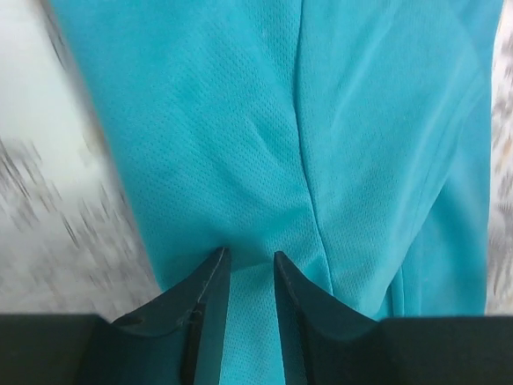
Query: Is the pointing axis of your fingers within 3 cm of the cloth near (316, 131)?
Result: No.
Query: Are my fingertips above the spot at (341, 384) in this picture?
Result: Yes.
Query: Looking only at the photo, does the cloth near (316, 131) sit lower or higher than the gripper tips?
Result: Higher.
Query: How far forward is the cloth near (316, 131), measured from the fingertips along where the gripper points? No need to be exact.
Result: About 5 cm.
